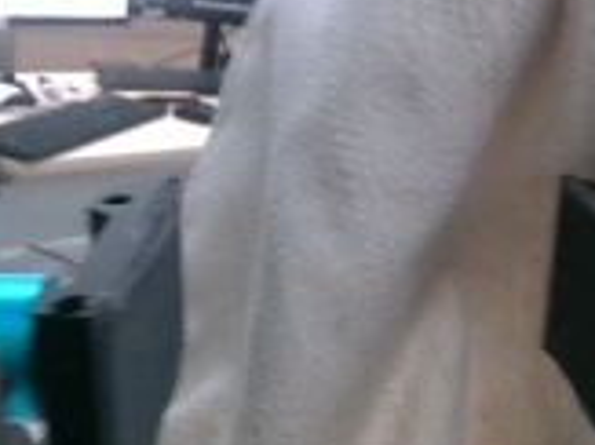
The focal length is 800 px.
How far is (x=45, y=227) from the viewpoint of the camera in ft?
5.869

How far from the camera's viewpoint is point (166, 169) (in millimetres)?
1374

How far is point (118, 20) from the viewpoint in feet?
5.209

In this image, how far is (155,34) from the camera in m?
2.318

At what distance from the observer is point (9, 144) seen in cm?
122.0

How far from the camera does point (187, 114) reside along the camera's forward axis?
1.568 m

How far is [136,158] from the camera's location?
133.3cm
